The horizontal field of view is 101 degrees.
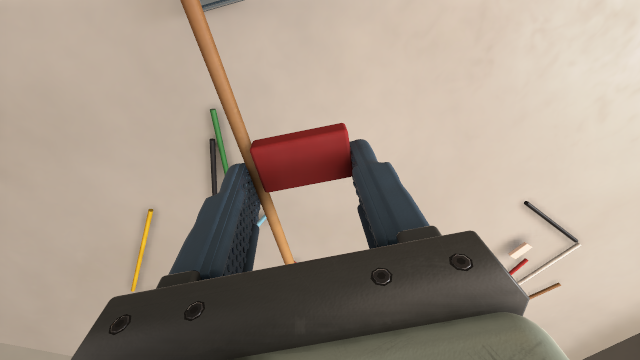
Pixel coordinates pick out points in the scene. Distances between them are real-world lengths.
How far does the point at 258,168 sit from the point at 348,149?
0.05m

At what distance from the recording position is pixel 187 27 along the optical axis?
28.0cm

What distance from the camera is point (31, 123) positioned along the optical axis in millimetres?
320

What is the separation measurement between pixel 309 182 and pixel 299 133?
0.087ft

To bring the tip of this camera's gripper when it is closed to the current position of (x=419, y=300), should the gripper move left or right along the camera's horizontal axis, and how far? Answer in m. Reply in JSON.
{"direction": "right", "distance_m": 0.030}

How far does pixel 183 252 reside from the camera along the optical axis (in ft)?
0.30

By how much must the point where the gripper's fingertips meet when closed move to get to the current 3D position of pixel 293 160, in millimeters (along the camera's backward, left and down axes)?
(17, 3, -6)

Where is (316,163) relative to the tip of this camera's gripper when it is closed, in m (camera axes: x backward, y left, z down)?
(0.015, -0.008, -0.005)

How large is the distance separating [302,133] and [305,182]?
26 millimetres

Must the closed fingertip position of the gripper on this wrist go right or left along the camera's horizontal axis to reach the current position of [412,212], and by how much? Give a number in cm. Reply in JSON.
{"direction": "right", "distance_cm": 4.1}

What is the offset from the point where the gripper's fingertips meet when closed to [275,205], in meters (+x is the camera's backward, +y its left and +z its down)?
(-0.258, 0.058, 0.043)

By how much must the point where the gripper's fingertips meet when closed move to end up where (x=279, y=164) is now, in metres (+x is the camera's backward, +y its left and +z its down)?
(0.016, 0.011, -0.004)

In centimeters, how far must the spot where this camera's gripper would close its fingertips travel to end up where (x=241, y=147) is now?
3.7

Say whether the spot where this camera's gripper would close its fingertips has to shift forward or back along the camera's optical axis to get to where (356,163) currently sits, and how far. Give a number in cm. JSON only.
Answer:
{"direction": "back", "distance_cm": 2.9}

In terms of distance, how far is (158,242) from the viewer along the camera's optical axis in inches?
17.07

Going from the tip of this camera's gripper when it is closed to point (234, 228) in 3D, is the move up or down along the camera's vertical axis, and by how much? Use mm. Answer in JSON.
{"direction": "down", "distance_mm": 23}

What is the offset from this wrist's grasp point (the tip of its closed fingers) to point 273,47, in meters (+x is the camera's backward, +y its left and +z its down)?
(-0.143, 0.041, -0.143)

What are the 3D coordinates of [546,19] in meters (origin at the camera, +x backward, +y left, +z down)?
(-0.301, -0.256, -0.181)

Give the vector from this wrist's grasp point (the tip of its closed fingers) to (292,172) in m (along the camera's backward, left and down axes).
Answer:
(0.013, 0.004, 0.000)

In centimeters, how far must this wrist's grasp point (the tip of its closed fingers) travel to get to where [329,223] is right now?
29.7
